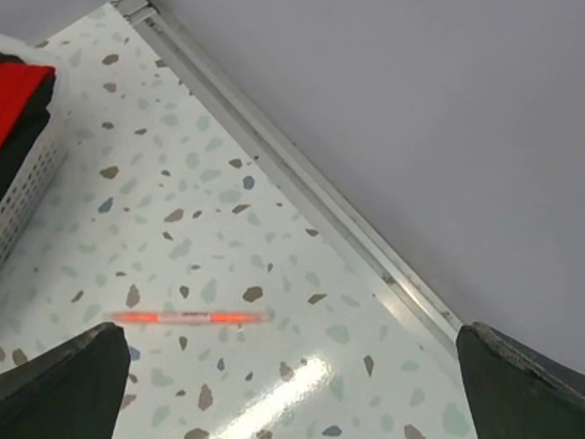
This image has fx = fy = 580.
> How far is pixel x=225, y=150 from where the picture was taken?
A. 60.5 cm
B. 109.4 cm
A
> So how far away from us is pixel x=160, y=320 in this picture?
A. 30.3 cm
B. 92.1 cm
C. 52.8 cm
C
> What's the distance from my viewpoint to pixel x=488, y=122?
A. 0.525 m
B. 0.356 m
B
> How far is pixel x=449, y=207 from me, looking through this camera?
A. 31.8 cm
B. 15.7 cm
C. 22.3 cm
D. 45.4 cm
D
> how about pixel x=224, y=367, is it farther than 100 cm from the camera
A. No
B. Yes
A
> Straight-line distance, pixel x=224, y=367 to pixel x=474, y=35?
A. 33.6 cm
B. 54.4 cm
A
